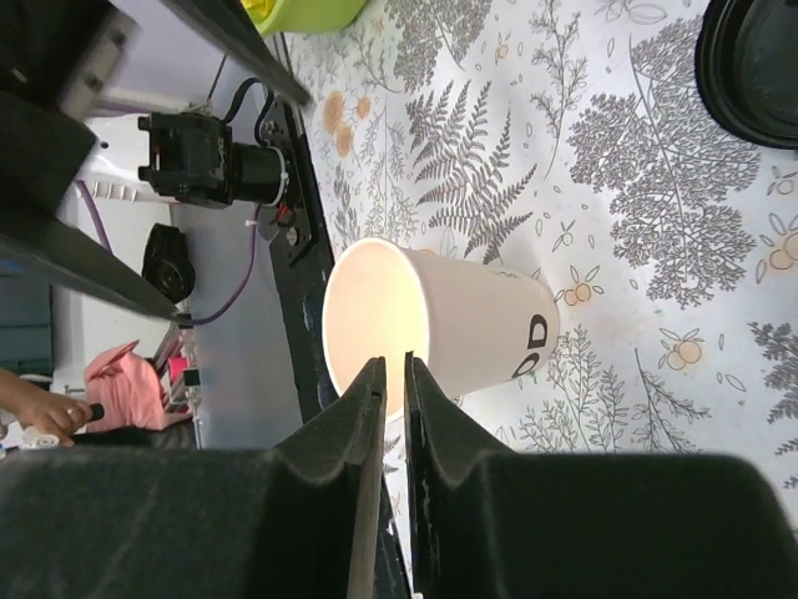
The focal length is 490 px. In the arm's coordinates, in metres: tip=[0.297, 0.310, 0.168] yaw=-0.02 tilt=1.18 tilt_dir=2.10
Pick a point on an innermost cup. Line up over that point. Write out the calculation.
Innermost cup: at (375, 317)
Where the gripper would land: (635, 352)
Gap right in the picture: about -0.103 m
Gap up in the picture: about 0.017 m
Picture right, in the arm's axes = (cos(yaw), sin(yaw)) = (cos(-0.02), sin(-0.02)) = (1.000, -0.020)
Picture up, in the arm's axes = (-sin(yaw), cos(yaw)) = (0.020, 1.000)
Move = gap right * picture right + gap up * picture up = -0.103 * (1.000, -0.020) + 0.017 * (0.020, 1.000) = (-0.103, 0.019) m
Target = tip + move = (0.297, 0.310) + (-0.103, 0.019) = (0.194, 0.329) m
Length of the move = sqrt((-0.103)^2 + 0.019^2) = 0.105 m
Lined up to begin with (within 0.02 m)? 0.105 >= 0.02, so no
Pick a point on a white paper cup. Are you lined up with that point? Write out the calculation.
White paper cup: at (480, 323)
Where the gripper would land: (635, 352)
Gap right in the picture: about -0.036 m
Gap up in the picture: about 0.014 m
Picture right, in the arm's axes = (cos(yaw), sin(yaw)) = (cos(-0.02), sin(-0.02)) = (1.000, -0.020)
Picture up, in the arm's axes = (-sin(yaw), cos(yaw)) = (0.020, 1.000)
Move = gap right * picture right + gap up * picture up = -0.036 * (1.000, -0.020) + 0.014 * (0.020, 1.000) = (-0.036, 0.015) m
Target = tip + move = (0.297, 0.310) + (-0.036, 0.015) = (0.261, 0.325) m
Length of the move = sqrt((-0.036)^2 + 0.015^2) = 0.039 m
Lined up (within 0.02 m)? 0.039 >= 0.02, so no
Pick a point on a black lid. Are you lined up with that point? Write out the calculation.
Black lid: at (746, 53)
Where the gripper would land: (635, 352)
Gap right in the picture: about 0.055 m
Gap up in the picture: about 0.123 m
Picture right, in the arm's axes = (cos(yaw), sin(yaw)) = (cos(-0.02), sin(-0.02)) = (1.000, -0.020)
Picture up, in the arm's axes = (-sin(yaw), cos(yaw)) = (0.020, 1.000)
Move = gap right * picture right + gap up * picture up = 0.055 * (1.000, -0.020) + 0.123 * (0.020, 1.000) = (0.057, 0.122) m
Target = tip + move = (0.297, 0.310) + (0.057, 0.122) = (0.354, 0.432) m
Length of the move = sqrt(0.057^2 + 0.122^2) = 0.135 m
Lined up (within 0.02 m)? 0.135 >= 0.02, so no
